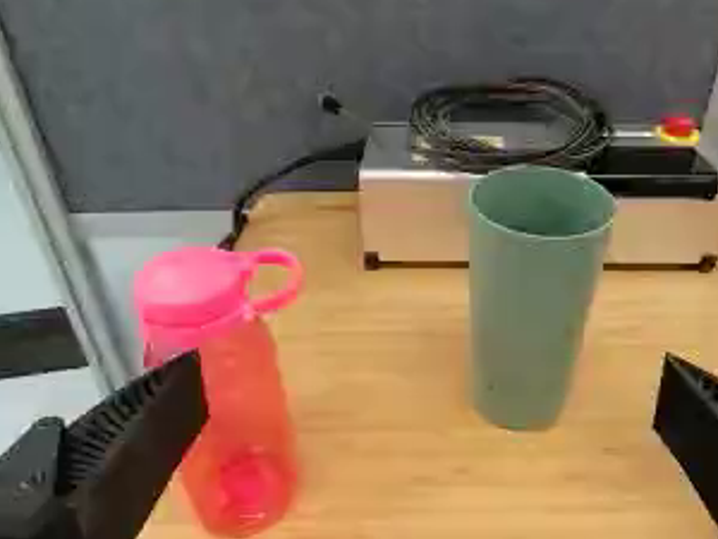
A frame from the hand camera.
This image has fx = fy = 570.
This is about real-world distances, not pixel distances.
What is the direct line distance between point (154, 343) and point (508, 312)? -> 18.8cm
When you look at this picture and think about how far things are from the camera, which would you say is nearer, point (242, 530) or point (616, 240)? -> point (242, 530)
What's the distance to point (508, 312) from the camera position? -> 32.9cm
